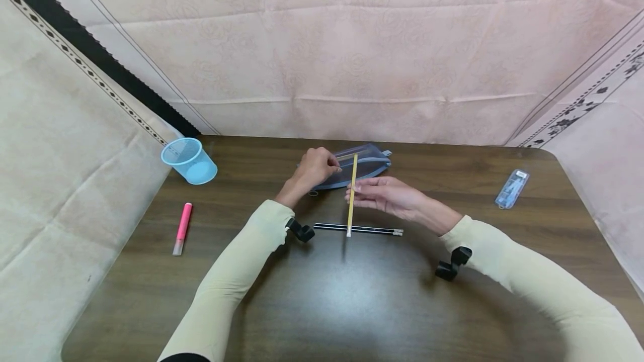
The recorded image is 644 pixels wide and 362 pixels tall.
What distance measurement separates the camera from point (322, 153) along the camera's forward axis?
0.476 m

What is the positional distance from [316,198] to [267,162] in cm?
19.2

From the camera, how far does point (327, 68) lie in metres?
0.473

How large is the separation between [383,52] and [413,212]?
12.37 inches

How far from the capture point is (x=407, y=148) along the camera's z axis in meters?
0.671

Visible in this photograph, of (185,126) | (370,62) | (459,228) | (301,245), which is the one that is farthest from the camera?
(185,126)

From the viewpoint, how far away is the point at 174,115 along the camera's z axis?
63.0 cm

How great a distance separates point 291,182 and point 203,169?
319mm

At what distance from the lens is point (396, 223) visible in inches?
20.22

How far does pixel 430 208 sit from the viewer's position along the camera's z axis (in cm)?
38.9

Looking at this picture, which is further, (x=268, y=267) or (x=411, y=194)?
(x=268, y=267)

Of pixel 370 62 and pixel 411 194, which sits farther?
pixel 370 62

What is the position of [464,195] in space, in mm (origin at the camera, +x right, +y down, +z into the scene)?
(325, 36, 552)

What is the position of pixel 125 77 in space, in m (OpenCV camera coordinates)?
(-0.410, -0.239, 0.494)

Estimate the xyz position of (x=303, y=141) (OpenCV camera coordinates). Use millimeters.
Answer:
(-60, -127, 696)

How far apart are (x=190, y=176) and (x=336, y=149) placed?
1.318 feet

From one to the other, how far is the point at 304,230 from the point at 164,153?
40.6 cm

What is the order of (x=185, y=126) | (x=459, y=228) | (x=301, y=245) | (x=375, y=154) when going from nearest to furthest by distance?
1. (x=459, y=228)
2. (x=301, y=245)
3. (x=375, y=154)
4. (x=185, y=126)

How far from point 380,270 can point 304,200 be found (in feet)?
0.758

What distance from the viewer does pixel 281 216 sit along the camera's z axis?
1.344ft

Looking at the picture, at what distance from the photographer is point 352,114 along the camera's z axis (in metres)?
0.574

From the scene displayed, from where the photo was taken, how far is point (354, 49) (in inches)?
16.83

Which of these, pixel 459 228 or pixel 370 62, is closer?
pixel 459 228
